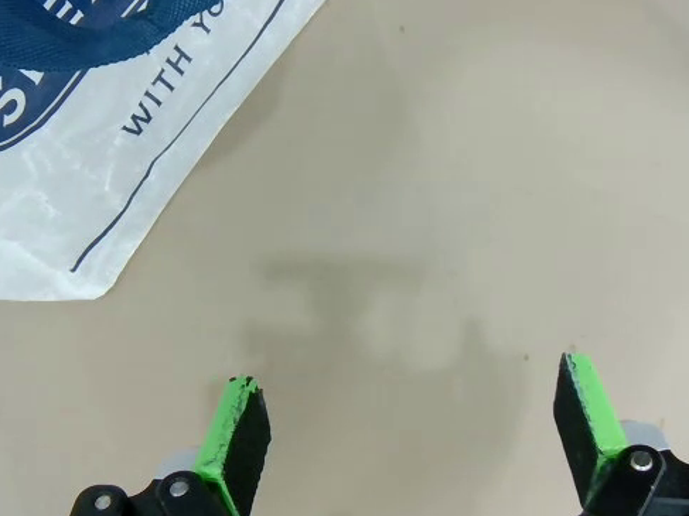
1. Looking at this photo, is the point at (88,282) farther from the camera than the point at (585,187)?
No.
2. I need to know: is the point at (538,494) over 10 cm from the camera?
Yes.
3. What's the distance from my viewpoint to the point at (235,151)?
Measured from the camera, the point at (235,151) is 26.1 cm away.
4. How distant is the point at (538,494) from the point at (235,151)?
The distance separating the point at (235,151) and the point at (538,494) is roughly 24.6 cm.
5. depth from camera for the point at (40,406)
Measured from the camera, the point at (40,406) is 23.2 cm away.
